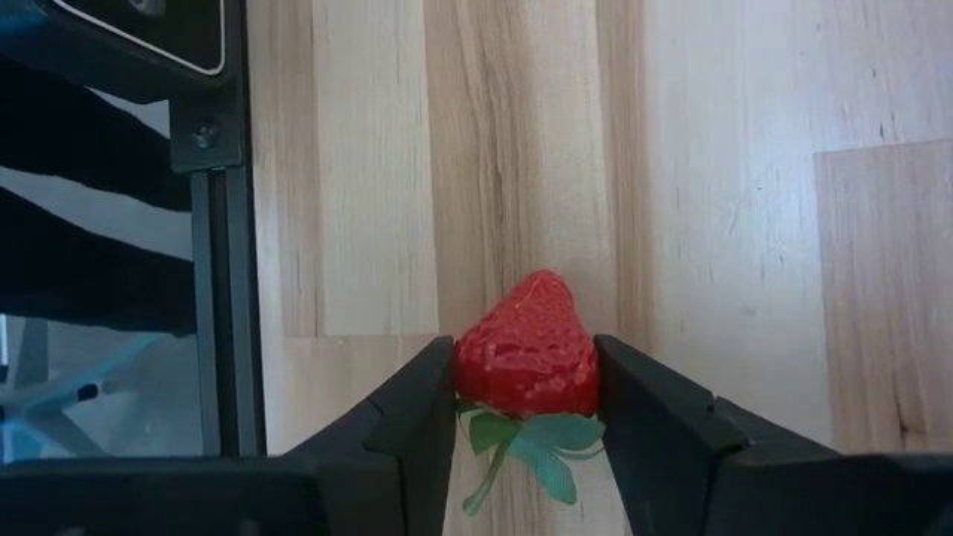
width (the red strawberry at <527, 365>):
2.6cm
